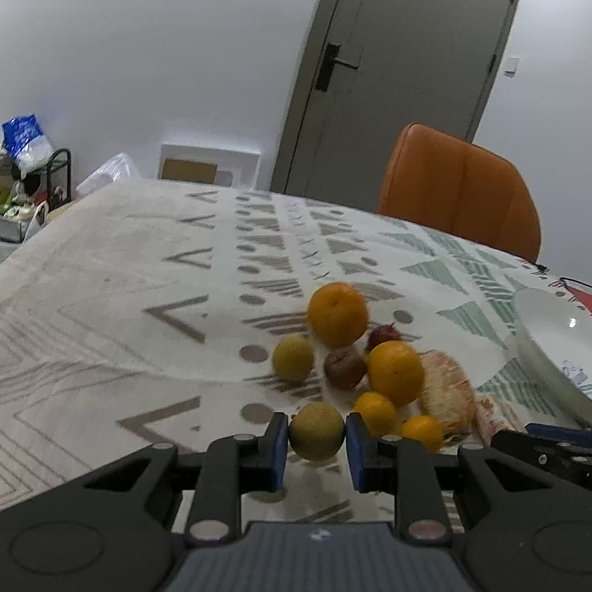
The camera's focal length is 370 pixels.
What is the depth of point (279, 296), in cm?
27.9
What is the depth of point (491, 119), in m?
1.41
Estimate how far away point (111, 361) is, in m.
0.19
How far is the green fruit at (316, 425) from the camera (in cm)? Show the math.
Actual span ≈ 2.3 cm
Edges: (316, 402), (316, 460)
Span in the image = 460 − 402 = 58 px
Depth = focal length × actual span ÷ span in the image = 370 × 2.3 ÷ 58 = 14.7 cm
